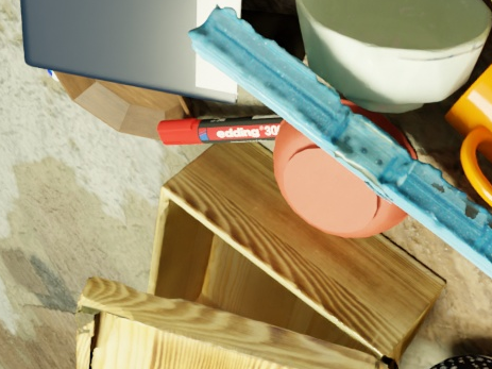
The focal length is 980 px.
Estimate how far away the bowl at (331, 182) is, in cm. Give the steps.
Edge pixels: (272, 156), (416, 156)
True size ≈ 10.9 cm
Size in pixels = 416 - 272 = 144 px
Distance from the camera = focal length · true size / size in pixels = 980 · 10.9 / 144 = 74.2 cm
